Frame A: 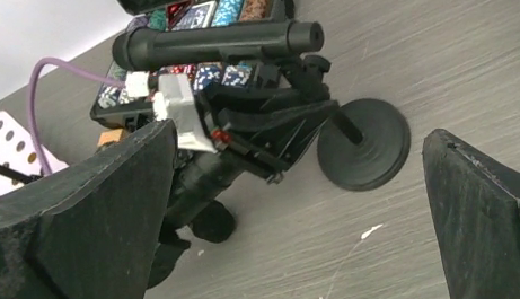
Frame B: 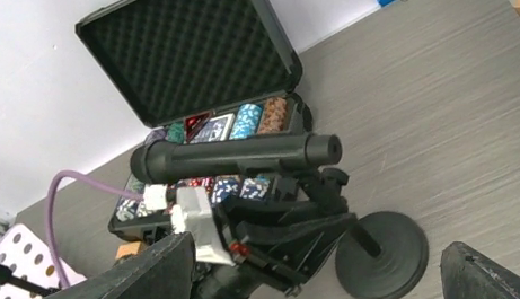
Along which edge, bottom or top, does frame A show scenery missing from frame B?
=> Bottom.
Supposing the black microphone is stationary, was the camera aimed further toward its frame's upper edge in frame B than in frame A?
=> Yes.
